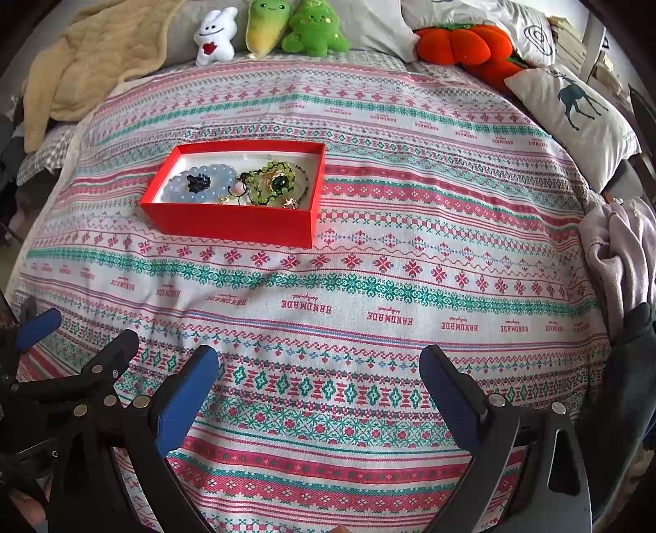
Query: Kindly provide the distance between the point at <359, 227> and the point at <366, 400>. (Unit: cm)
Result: The distance separating the point at <359, 227> and the point at <366, 400> is roughly 16.3 centimeters.
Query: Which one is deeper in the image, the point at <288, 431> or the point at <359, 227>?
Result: In terms of distance to the camera, between the point at <359, 227> and the point at <288, 431> the larger belongs to the point at <359, 227>.
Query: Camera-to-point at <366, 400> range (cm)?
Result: The estimated depth of the point at <366, 400> from the camera is 17.9 centimeters.
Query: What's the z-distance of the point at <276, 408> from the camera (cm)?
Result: Measured from the camera, the point at <276, 408> is 16.7 centimeters away.
